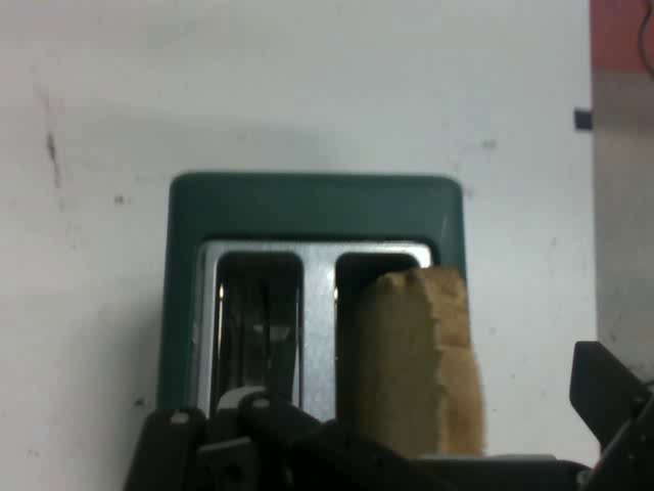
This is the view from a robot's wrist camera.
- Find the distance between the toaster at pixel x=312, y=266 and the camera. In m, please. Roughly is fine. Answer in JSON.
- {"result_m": 0.25}
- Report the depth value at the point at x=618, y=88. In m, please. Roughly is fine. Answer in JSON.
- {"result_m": 1.14}
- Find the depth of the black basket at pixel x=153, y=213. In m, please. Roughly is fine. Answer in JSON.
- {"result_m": null}
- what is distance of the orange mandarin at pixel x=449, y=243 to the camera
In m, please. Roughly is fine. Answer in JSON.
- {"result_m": null}
